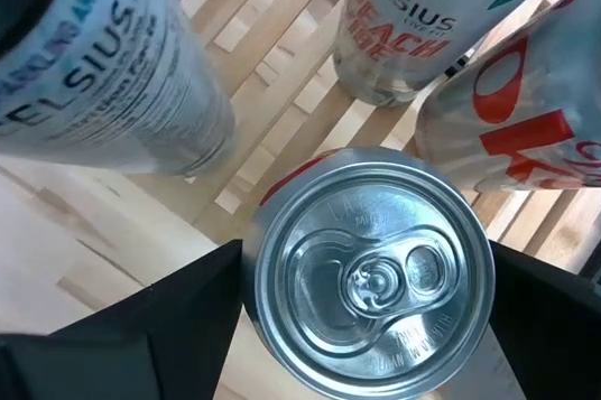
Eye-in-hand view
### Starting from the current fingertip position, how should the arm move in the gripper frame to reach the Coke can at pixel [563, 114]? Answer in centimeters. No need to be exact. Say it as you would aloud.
Right: five centimetres, up: four centimetres and forward: one centimetre

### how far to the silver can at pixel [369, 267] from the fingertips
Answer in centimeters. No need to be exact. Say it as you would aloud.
Three centimetres

